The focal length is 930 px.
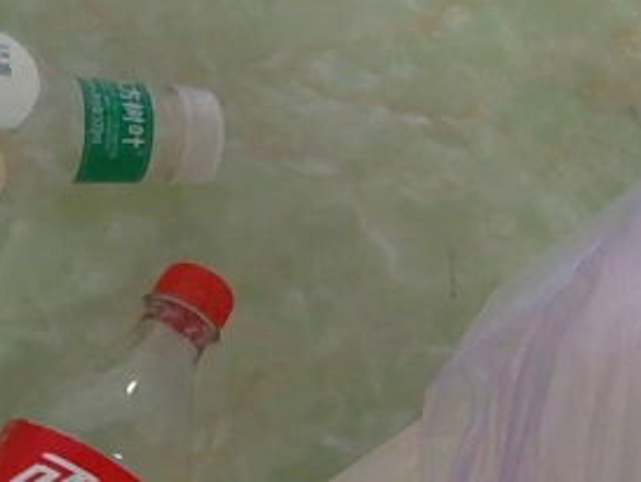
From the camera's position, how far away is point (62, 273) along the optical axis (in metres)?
0.37

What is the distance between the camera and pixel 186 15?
0.45 m

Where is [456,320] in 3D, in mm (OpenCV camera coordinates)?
(65, 37, 442)

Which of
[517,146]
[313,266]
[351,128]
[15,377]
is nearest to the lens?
[15,377]

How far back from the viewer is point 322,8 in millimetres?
486

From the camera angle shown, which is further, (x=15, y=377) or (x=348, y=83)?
(x=348, y=83)

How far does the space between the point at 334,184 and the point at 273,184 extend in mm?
32

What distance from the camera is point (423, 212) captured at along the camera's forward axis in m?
0.46

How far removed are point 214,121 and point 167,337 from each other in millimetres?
88

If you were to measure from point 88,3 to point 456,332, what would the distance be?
0.23m

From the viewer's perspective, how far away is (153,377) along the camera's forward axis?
35.0 cm

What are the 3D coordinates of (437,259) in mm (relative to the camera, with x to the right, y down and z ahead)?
(57, 9, 452)

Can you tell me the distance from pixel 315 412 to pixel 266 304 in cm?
5.0

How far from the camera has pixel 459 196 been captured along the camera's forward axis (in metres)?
0.47

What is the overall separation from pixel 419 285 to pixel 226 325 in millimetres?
100

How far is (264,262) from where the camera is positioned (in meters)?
0.41

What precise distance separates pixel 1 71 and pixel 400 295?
20.4cm

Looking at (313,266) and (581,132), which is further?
(581,132)

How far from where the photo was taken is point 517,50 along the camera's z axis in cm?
53.7

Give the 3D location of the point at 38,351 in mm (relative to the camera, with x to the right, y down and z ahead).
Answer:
(-106, 41, 356)

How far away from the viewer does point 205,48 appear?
44.4cm

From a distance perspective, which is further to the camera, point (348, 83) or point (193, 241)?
point (348, 83)

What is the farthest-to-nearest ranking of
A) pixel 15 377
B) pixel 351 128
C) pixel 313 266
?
pixel 351 128 > pixel 313 266 > pixel 15 377
